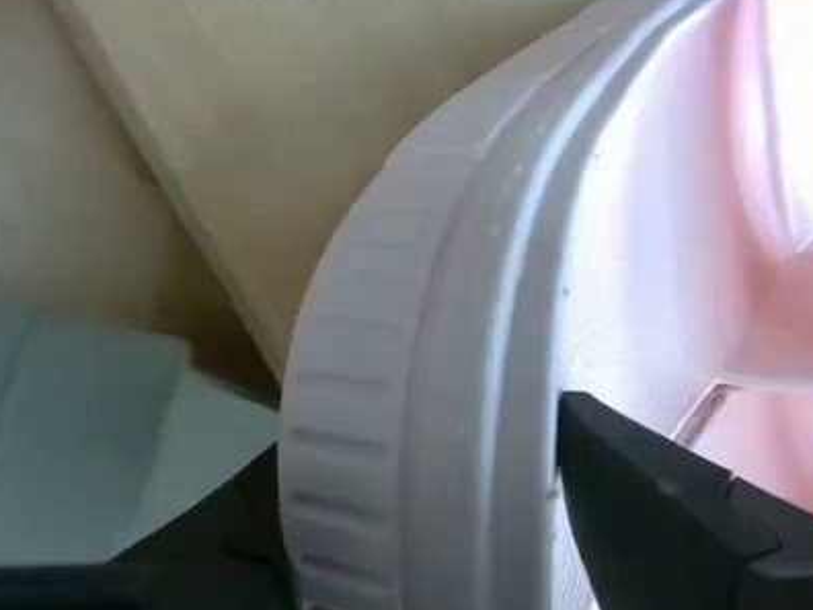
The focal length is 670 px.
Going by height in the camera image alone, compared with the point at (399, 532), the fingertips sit higher.
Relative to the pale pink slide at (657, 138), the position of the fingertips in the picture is lower.
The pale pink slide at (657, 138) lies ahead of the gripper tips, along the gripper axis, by 7.4 centimetres.
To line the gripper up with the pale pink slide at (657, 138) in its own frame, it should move 5.1 centimetres to the right and 3.6 centimetres up.
